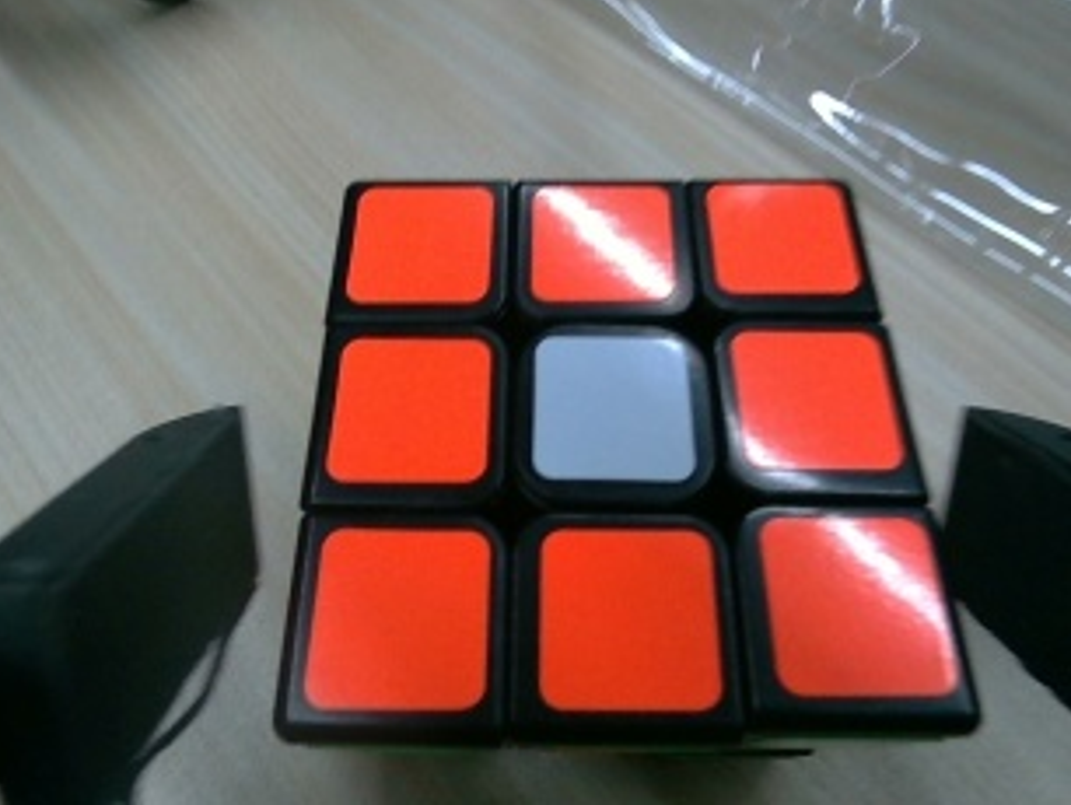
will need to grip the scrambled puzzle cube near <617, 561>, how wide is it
5.1cm.
